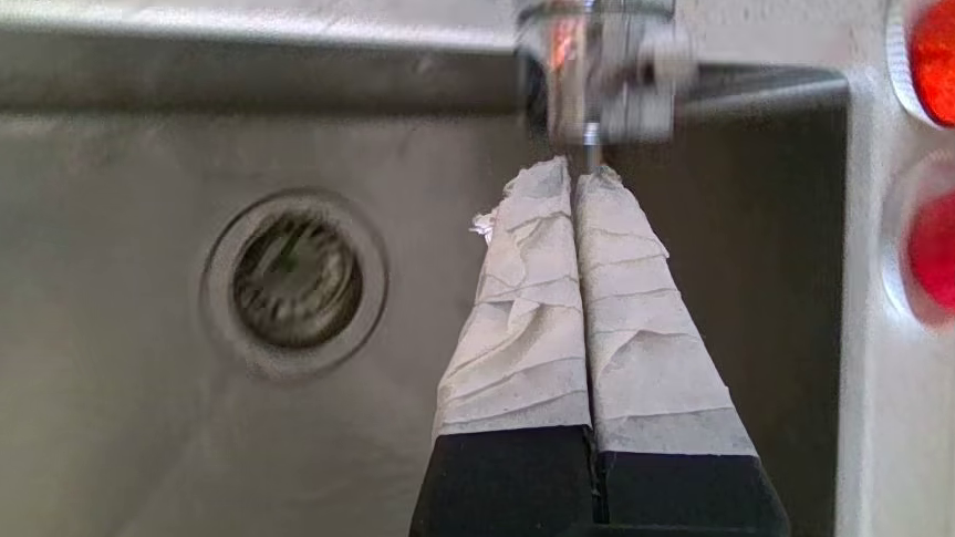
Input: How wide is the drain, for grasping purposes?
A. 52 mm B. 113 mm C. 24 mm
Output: B. 113 mm
